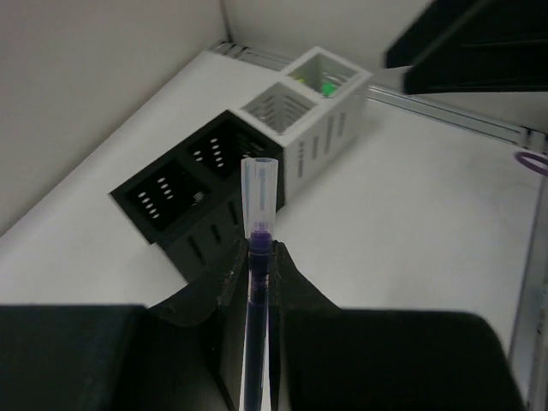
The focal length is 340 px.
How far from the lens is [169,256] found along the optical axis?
0.363 meters

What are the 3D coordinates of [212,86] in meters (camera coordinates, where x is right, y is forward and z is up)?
(-0.118, 0.678, 0.253)

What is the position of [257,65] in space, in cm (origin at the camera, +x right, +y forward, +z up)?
(-3.0, 73.9, 32.1)

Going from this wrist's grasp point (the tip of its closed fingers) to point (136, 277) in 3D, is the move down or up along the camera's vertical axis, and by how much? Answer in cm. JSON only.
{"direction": "down", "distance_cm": 7.7}

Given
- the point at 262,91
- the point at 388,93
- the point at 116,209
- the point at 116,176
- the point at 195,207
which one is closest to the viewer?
the point at 195,207

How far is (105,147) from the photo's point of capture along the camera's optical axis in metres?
0.602

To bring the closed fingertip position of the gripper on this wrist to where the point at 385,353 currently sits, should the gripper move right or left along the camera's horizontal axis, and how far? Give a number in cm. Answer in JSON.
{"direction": "right", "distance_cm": 1.6}

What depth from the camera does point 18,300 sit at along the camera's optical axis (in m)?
0.457

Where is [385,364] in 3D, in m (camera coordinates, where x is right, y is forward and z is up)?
(0.011, 0.030, -0.014)

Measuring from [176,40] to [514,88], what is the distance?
2.152 ft

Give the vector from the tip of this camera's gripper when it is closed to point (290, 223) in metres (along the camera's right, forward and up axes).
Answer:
(0.035, 0.351, -0.002)

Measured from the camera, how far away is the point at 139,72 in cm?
62.6

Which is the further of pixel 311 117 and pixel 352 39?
pixel 352 39

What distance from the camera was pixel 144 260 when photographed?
0.480 m

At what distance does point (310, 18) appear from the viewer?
681mm

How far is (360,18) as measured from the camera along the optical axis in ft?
2.078

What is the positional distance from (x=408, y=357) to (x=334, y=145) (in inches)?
20.41

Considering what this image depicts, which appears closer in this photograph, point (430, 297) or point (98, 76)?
point (430, 297)

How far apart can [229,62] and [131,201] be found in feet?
1.493

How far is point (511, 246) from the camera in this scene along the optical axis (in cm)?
46.2

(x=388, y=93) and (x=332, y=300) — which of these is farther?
(x=388, y=93)

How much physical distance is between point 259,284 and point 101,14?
0.572 m

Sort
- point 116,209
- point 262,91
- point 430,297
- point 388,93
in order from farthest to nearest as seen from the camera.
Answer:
point 388,93
point 116,209
point 262,91
point 430,297

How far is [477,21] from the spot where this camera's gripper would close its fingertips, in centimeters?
15.9

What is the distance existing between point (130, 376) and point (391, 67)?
0.295 metres

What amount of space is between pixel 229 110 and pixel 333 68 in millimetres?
181

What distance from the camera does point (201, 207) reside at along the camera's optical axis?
0.370 metres
